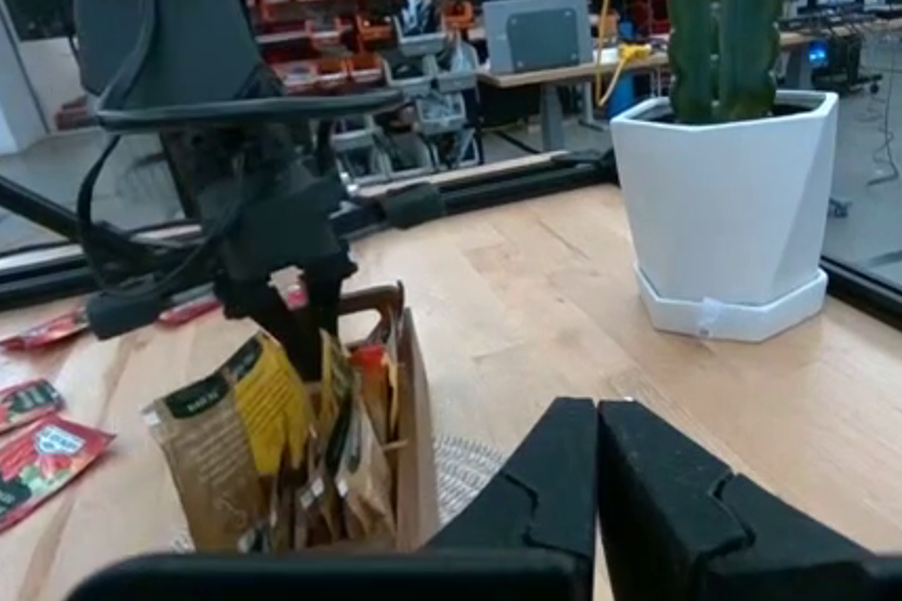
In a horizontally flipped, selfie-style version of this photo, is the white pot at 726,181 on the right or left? left
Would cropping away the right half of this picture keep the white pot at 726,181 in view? no
